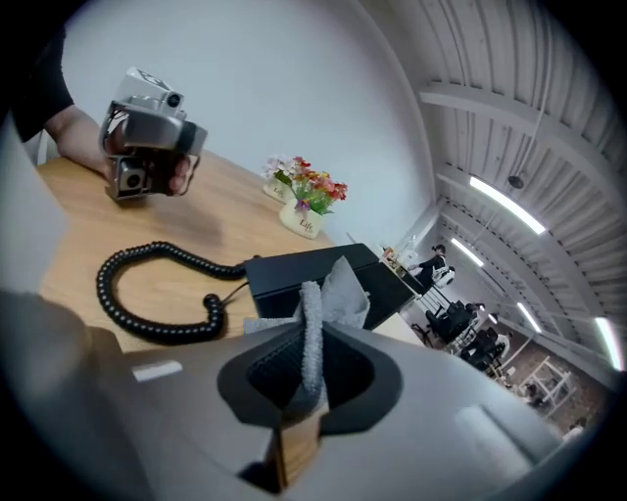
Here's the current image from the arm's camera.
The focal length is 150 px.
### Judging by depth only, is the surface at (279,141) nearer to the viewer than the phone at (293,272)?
no

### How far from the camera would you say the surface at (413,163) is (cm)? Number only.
183.9

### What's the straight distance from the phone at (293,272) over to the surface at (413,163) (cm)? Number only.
266.8

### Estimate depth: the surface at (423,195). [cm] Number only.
254.8

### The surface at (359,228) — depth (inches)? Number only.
88.5

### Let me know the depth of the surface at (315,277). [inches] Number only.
6.2

